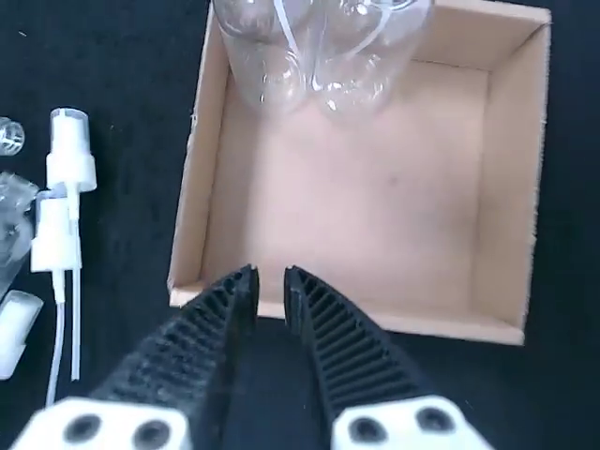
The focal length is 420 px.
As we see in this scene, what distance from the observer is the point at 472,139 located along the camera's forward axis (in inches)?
9.48

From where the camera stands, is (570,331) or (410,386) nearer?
(410,386)

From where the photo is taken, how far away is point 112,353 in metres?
0.228

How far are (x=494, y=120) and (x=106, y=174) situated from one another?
0.213 m

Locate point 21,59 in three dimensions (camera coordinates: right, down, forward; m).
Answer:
(-0.149, -0.087, 0.233)

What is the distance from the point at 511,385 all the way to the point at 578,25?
8.28 inches

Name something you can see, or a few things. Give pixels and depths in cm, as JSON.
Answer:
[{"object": "cardboard box", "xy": [511, 187], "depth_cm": 21.3}]

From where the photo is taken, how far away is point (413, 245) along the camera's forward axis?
23.9cm

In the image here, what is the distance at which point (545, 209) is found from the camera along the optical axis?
24.2 cm

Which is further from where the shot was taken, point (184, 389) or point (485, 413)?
point (485, 413)

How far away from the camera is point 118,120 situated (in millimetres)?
232

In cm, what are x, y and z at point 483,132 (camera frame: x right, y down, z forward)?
(10.6, -4.8, 24.0)

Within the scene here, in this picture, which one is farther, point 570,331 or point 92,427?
point 570,331

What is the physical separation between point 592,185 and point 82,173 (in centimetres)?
28.1

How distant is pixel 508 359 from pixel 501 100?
14.2 cm

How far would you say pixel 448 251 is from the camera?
0.238m

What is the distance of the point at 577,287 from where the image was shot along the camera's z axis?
24.0cm

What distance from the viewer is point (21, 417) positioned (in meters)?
0.231
